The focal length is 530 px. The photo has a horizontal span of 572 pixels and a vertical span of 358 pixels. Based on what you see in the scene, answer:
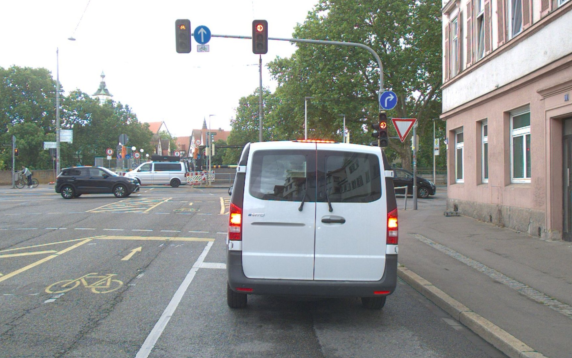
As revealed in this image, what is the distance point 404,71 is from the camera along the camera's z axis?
139 ft

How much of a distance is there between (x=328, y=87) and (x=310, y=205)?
43283mm

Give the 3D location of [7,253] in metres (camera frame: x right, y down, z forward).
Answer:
(-5.06, 1.29, 9.66)

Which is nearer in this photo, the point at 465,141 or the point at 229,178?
the point at 465,141

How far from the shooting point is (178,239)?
11.8 meters

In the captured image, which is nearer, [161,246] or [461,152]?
[161,246]

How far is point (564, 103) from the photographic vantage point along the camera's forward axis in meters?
10.9

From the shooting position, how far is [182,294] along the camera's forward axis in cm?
686

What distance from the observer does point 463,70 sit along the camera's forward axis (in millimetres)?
17433

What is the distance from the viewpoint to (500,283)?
7.52 meters

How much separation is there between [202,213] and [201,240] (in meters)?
6.47

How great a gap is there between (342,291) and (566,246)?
23.4 ft

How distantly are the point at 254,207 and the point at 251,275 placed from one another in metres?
0.66

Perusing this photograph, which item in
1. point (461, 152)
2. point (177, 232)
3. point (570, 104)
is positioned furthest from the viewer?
point (461, 152)

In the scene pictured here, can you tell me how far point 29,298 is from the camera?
252 inches

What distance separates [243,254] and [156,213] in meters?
13.2

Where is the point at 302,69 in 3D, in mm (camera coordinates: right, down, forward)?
(1329, -8356, 42647)

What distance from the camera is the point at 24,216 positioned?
56.4ft

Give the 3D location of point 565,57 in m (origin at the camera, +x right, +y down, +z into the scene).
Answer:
(5.59, -2.30, 10.63)

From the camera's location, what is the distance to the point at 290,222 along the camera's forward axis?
5432 mm

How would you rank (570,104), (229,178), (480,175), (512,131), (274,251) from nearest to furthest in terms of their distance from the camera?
(274,251) → (570,104) → (512,131) → (480,175) → (229,178)

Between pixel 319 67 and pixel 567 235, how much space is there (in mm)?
31860

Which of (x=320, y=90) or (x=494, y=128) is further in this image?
(x=320, y=90)
